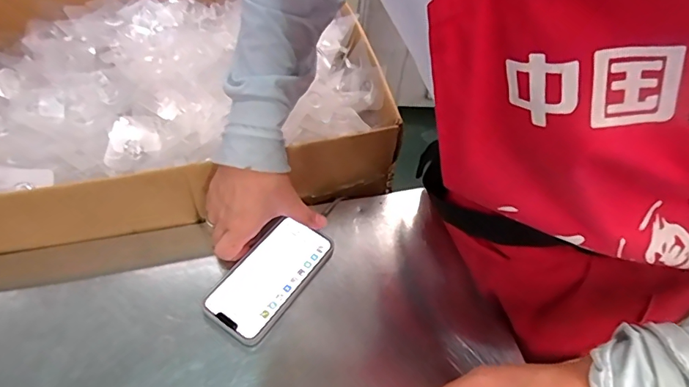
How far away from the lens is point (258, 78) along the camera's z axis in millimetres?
429

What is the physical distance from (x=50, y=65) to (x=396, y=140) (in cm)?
47.6

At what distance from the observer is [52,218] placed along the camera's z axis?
49.5 cm

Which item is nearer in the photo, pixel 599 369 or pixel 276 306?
pixel 599 369

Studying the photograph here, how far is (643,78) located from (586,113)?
2.8 centimetres

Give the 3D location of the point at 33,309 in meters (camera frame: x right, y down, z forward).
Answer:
(-0.317, 0.118, 0.473)

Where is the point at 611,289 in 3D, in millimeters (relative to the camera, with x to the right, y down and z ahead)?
(230, 82, 400)

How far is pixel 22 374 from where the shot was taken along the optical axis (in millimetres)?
437

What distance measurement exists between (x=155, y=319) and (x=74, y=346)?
76 mm

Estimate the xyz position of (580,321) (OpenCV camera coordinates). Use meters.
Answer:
(0.219, 0.119, 0.432)

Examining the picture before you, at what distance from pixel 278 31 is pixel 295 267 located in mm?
245

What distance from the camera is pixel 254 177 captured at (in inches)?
17.87

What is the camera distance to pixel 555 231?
0.985 feet

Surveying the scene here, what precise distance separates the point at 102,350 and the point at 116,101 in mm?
304

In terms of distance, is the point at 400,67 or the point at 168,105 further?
the point at 400,67

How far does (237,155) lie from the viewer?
43.7 cm

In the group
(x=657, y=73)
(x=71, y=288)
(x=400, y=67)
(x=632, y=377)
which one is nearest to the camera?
(x=657, y=73)

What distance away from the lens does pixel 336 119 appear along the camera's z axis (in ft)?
1.832

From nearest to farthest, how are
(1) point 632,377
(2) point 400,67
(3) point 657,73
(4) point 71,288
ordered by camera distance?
(3) point 657,73
(1) point 632,377
(4) point 71,288
(2) point 400,67

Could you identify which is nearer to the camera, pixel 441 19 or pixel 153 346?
pixel 441 19

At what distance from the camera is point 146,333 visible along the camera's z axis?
46.9 cm

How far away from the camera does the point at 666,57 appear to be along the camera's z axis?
20.8 cm

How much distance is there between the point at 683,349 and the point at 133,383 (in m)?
0.437
